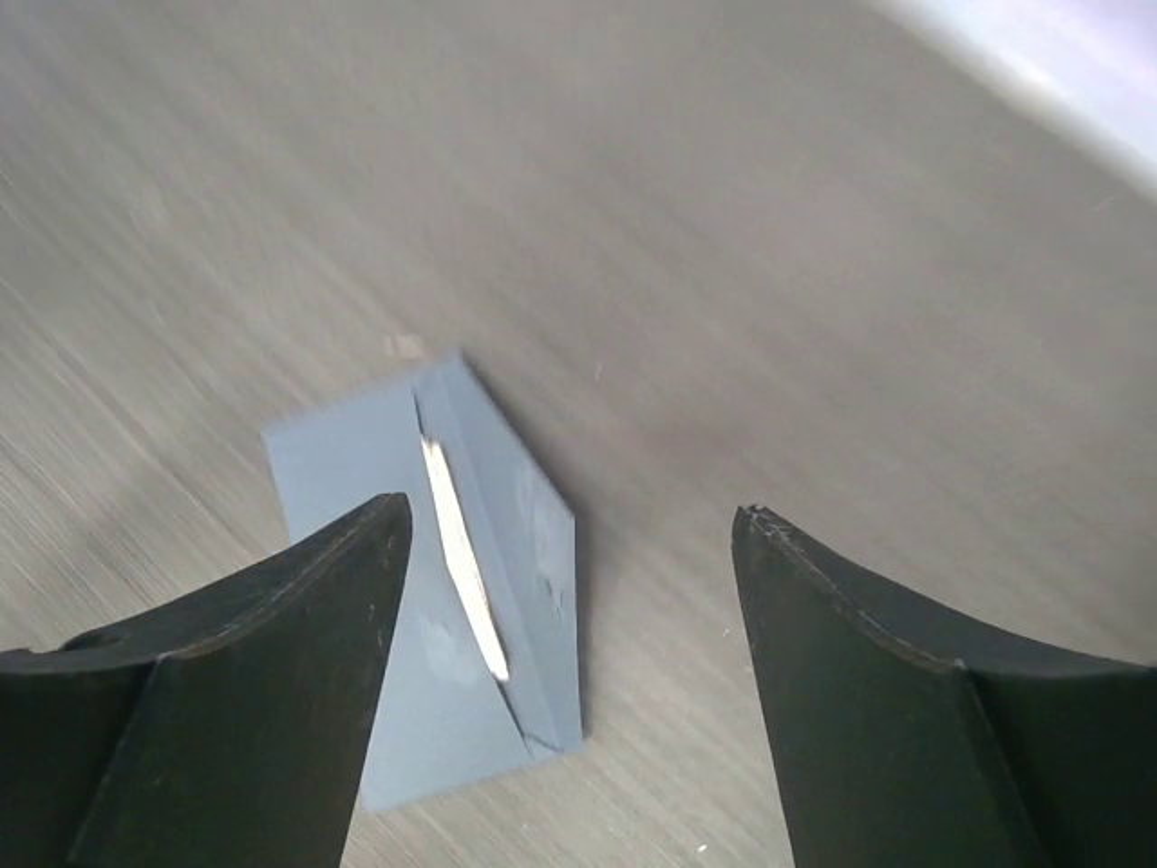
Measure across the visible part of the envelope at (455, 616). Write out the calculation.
Actual size ≈ 22.0 cm
Edge pixels: (392, 383), (498, 772)
Apparent size = √((498 - 392)² + (772 - 383)²) = 403 px
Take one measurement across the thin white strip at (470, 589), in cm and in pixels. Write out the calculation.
Actual size ≈ 13.9 cm
Edge pixels: (424, 436), (497, 679)
Apparent size = √((497 - 424)² + (679 - 436)²) = 254 px
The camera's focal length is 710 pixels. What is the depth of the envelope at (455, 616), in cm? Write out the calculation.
Depth = focal length · actual size / apparent size = 710 · 22.0 / 403 = 38.8 cm
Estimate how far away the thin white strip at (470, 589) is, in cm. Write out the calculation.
Depth = focal length · actual size / apparent size = 710 · 13.9 / 254 = 38.9 cm
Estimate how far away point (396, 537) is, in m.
0.145
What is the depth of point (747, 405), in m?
0.383
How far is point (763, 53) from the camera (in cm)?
40.7
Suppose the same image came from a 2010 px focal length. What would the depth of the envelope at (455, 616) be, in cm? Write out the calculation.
Depth = focal length · actual size / apparent size = 2010 · 22.0 / 403 = 109.7 cm
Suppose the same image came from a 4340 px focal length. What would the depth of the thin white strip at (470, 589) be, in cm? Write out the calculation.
Depth = focal length · actual size / apparent size = 4340 · 13.9 / 254 = 237.5 cm
